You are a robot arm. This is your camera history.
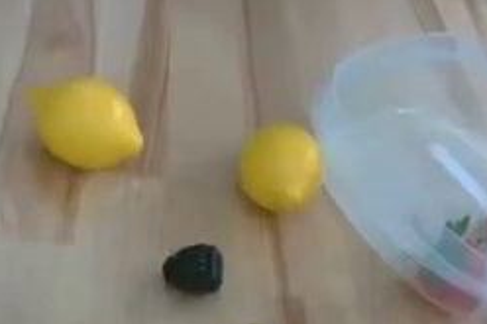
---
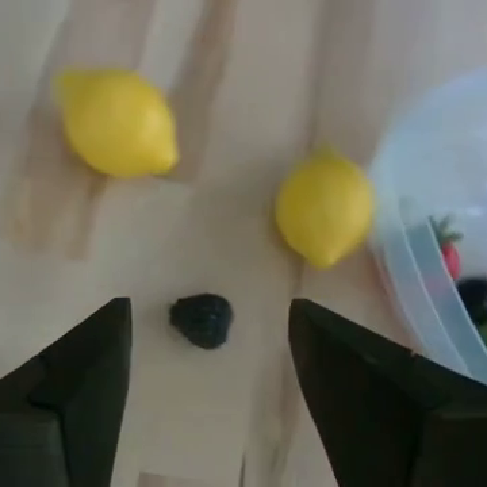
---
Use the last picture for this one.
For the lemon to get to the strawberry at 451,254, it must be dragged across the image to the right.
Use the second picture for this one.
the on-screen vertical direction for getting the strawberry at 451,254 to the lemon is up
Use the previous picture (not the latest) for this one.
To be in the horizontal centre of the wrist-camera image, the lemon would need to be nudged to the right.
